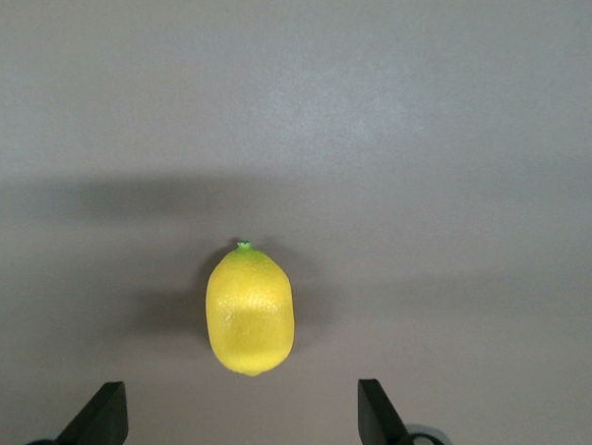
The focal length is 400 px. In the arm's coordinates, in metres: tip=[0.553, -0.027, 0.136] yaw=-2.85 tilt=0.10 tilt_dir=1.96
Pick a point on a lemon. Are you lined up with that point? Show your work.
Lemon: pixel (249, 303)
Where the gripper would land: (248, 315)
Offset right in the picture ≈ 0.001 m
Offset up in the picture ≈ 0.006 m
Picture right, in the arm's axes = (cos(yaw), sin(yaw)) = (cos(-2.85), sin(-2.85)) = (-0.958, -0.287)
Picture up, in the arm's axes = (-sin(yaw), cos(yaw)) = (0.287, -0.958)
Move = offset right · picture right + offset up · picture up = 0.001 · (-0.958, -0.287) + 0.006 · (0.287, -0.958) = (0.001, -0.006) m
Goal = tip + move = (0.553, -0.027) + (0.001, -0.006) = (0.554, -0.033) m
Distance to move = √(0.001² + (-0.006)²) = 0.006 m
Lined up (within 0.02 m)? 0.006 < 0.02, so yes
